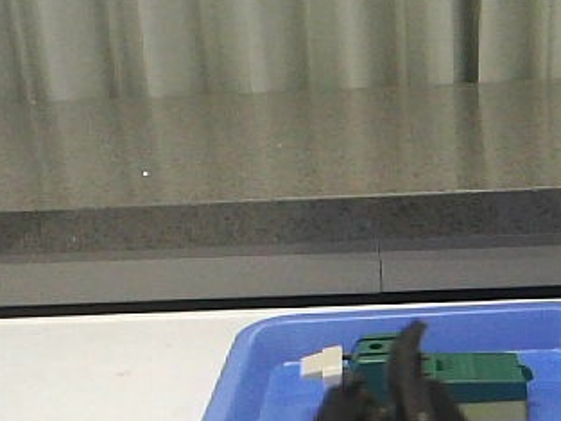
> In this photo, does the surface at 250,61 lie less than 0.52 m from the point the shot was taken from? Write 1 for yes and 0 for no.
0
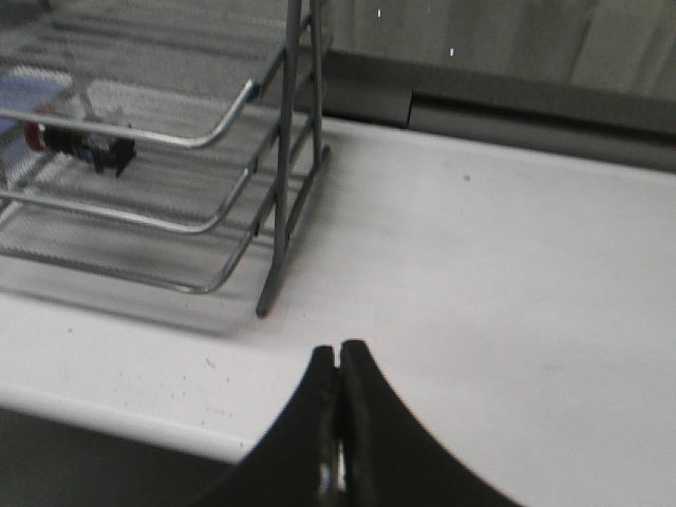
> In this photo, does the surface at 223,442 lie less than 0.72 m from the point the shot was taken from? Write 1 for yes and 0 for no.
1
